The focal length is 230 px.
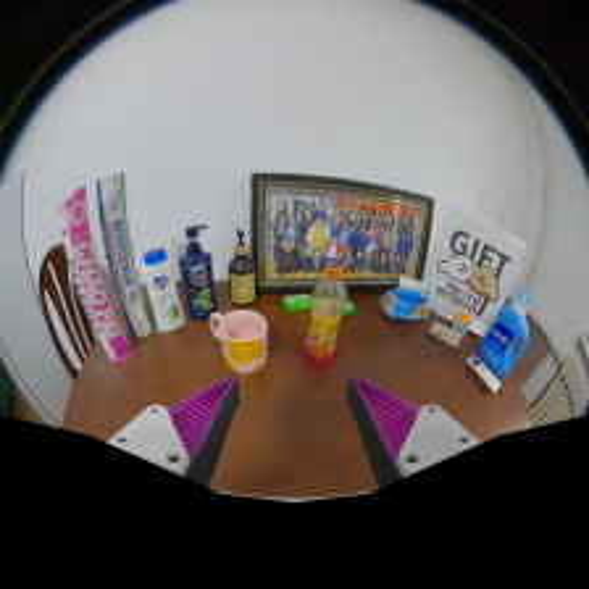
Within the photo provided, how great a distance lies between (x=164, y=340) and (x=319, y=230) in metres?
0.527

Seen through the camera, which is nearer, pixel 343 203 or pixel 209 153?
pixel 209 153

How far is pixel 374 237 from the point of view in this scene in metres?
0.699

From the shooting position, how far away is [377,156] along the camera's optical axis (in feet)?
2.009

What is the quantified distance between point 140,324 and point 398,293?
2.262 ft

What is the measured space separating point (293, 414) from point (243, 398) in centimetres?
9.8

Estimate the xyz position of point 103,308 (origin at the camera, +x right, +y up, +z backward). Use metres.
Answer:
(-0.402, -0.033, -0.351)

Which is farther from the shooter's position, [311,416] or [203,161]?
[203,161]

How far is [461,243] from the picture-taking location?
555 mm

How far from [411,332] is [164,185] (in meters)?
0.837

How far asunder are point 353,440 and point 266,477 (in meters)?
0.158

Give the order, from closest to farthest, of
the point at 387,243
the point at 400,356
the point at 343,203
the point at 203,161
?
the point at 400,356
the point at 203,161
the point at 343,203
the point at 387,243

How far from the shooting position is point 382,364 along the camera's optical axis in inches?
18.97

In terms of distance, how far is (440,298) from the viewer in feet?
2.158

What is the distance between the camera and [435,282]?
2.169ft

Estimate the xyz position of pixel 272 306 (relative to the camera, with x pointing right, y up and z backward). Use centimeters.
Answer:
(-6.8, -3.7, -65.6)

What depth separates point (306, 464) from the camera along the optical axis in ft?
0.938

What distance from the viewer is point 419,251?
74.6 centimetres

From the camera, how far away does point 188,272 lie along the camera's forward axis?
48.7cm

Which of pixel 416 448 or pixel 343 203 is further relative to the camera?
pixel 343 203

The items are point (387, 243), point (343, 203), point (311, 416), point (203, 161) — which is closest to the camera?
point (311, 416)

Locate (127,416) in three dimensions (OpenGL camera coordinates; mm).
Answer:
(-327, -240, -299)

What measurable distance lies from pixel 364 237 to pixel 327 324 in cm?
39.5
